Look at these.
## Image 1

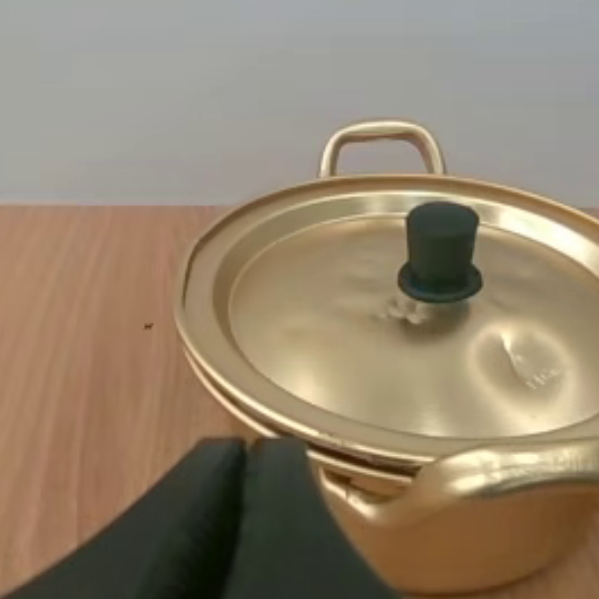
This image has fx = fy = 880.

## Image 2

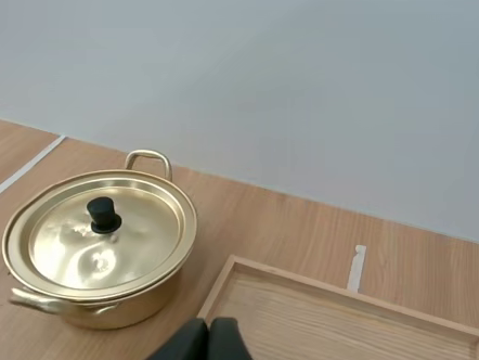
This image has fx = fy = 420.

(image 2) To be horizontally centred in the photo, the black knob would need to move right.
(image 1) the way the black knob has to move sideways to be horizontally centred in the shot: left.
